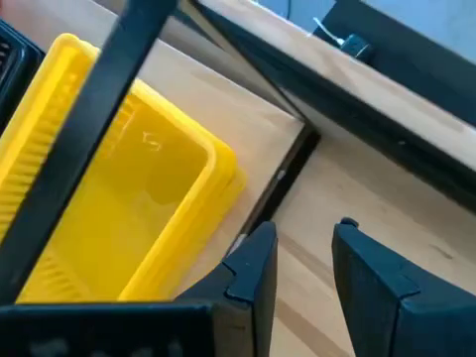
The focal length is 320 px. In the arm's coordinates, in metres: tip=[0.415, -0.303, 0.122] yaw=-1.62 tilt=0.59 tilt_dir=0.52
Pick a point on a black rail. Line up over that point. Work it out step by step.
Black rail: at (412, 151)
Where the gripper would land: (353, 226)
Offset right in the image ≈ 0.040 m
Offset up in the image ≈ 0.048 m
Image right, in the arm's axes = (cos(yaw), sin(yaw)) = (cos(-1.62), sin(-1.62)) = (-0.049, -0.999)
Image up, in the arm's axes = (-sin(yaw), cos(yaw)) = (0.999, -0.049)
Move = offset right × image right + offset up × image up = 0.040 × (-0.049, -0.999) + 0.048 × (0.999, -0.049) = (0.046, -0.042) m
Goal = tip + move = (0.415, -0.303) + (0.046, -0.042) = (0.461, -0.345) m
Length of the move = √(0.046² + (-0.042)²) = 0.062 m
Already lined up (within 0.02 m)? 0.062 ≥ 0.02, so no
